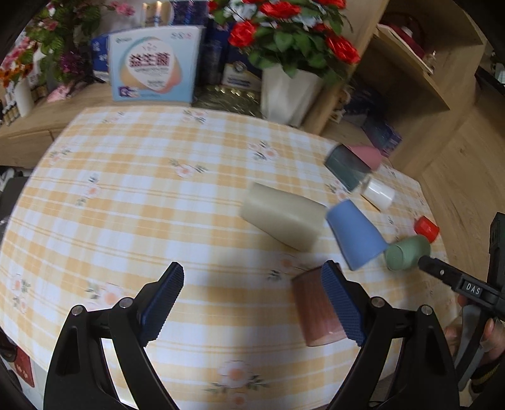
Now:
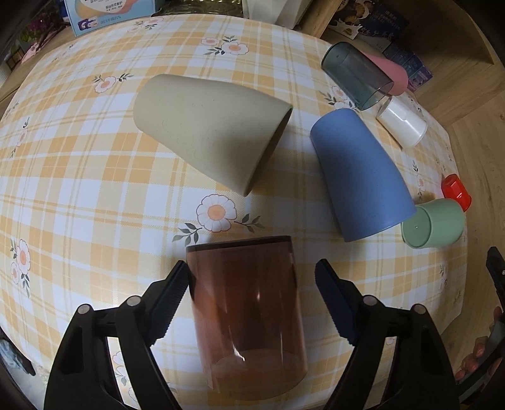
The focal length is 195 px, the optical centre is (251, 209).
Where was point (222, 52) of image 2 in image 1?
[264, 157]
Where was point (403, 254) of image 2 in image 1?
[390, 277]
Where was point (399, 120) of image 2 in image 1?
[376, 194]
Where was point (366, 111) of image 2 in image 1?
[354, 191]
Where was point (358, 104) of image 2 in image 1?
[349, 188]
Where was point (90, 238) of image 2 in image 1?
[205, 283]
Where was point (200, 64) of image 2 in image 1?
[254, 167]
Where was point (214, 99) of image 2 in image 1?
[295, 205]
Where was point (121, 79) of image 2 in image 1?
[199, 170]
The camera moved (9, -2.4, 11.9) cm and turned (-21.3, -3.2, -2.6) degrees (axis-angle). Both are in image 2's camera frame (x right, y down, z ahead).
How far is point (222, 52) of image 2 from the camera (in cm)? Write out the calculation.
In image 1: (264, 157)
Lens distortion: too large to triangulate
Depth by eye ≈ 19.0 cm
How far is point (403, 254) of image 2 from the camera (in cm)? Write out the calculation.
In image 1: (390, 277)
Lens distortion: too large to triangulate
Depth by eye ≈ 18.6 cm
